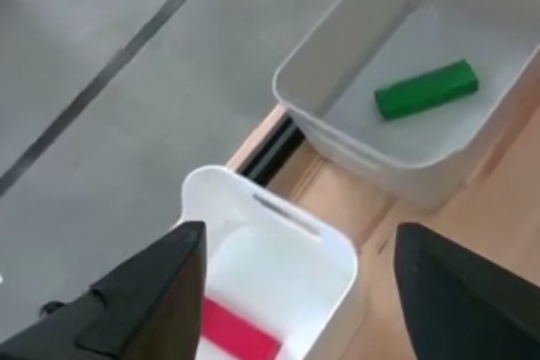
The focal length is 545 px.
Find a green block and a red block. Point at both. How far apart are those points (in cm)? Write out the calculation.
Green block: at (425, 89), depth ~ 42.2 cm
Red block: at (240, 339), depth ~ 37.4 cm
Gap in the image plane ~ 22.7 cm
Depth gap = 42.2 - 37.4 = 4.8 cm
Total distance = sqrt(gap in the image plane**2 + depth gap**2) = sqrt(22.7**2 + 4.8**2) = 23.2 cm
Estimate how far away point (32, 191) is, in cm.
177.2
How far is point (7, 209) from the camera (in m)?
1.771
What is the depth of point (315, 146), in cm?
42.6
